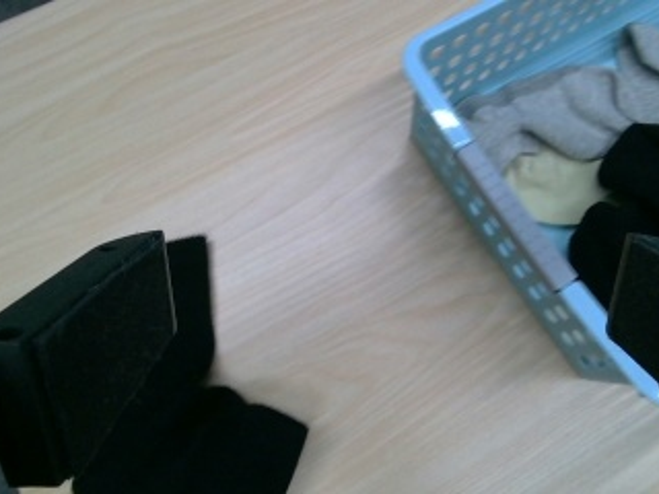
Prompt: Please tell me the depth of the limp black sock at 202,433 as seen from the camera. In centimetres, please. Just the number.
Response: 26.2

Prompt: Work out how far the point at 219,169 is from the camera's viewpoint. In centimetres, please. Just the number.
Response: 31.1

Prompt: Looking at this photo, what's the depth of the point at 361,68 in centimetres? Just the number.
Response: 32.5

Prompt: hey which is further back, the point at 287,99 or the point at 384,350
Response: point at 287,99

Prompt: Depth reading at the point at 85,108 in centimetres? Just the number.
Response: 33.3

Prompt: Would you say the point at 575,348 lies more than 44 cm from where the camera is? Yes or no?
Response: No

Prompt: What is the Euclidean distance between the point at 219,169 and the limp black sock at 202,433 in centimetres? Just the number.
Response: 16.7

